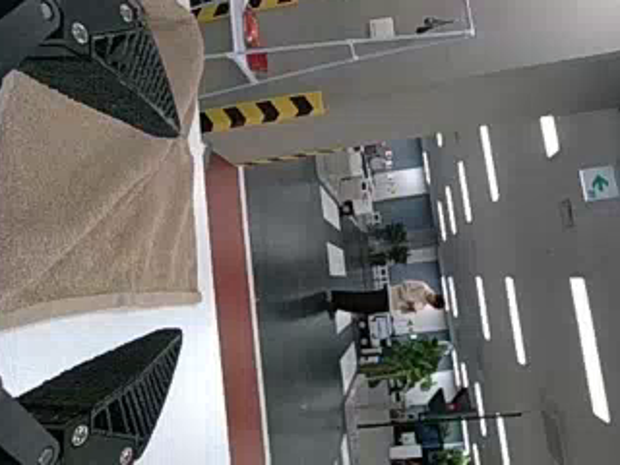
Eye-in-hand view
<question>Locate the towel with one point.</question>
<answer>x=101, y=204</answer>
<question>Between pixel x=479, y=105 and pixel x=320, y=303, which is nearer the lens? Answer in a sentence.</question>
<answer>When pixel x=320, y=303 and pixel x=479, y=105 are compared by distance to the camera, the closer is pixel x=479, y=105.</answer>
